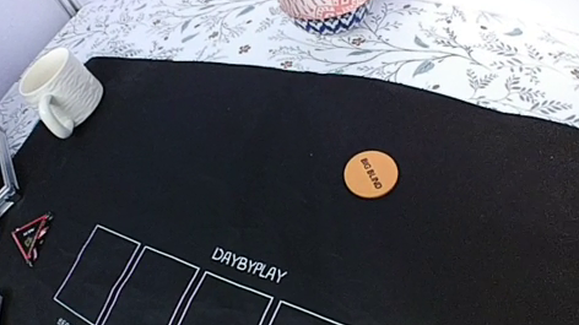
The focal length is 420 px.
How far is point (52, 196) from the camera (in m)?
0.493
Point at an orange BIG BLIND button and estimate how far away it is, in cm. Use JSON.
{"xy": [372, 171], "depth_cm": 35.9}
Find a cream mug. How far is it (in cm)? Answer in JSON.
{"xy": [55, 85], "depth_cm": 48.8}
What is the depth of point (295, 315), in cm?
32.2
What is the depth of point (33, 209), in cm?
49.6
